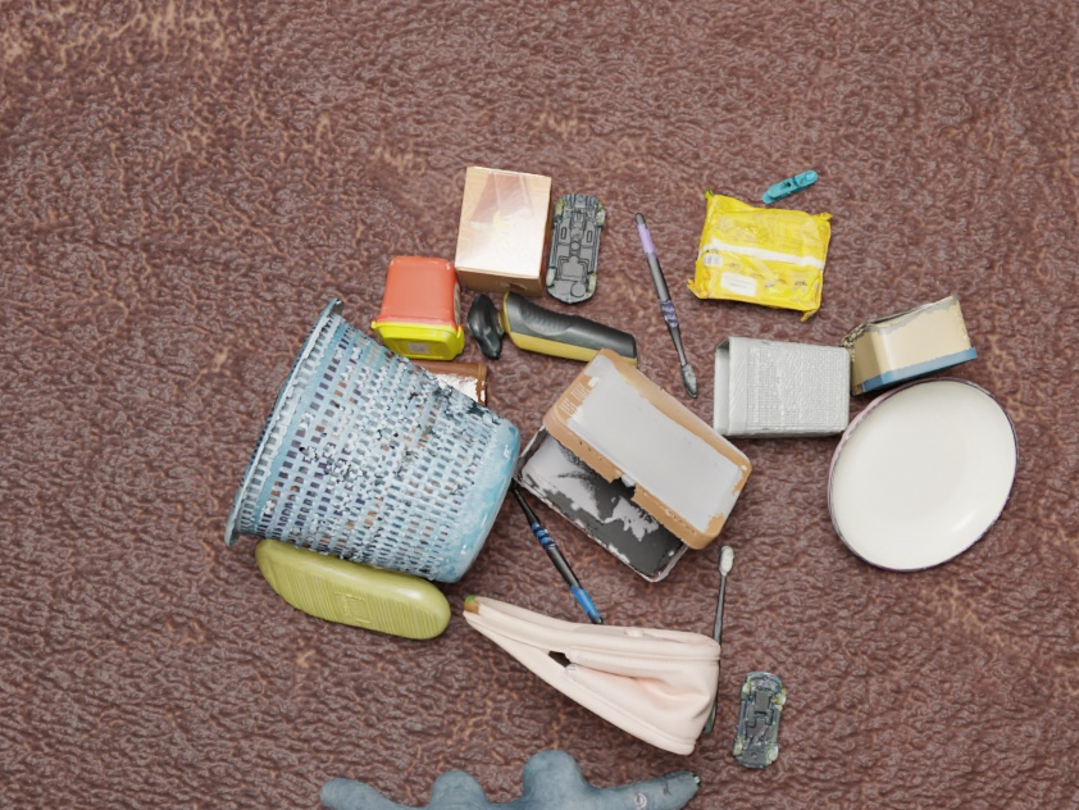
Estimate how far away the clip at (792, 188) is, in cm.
113.9
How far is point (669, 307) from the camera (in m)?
1.126
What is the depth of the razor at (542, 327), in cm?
111.5
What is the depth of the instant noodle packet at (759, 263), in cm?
112.3
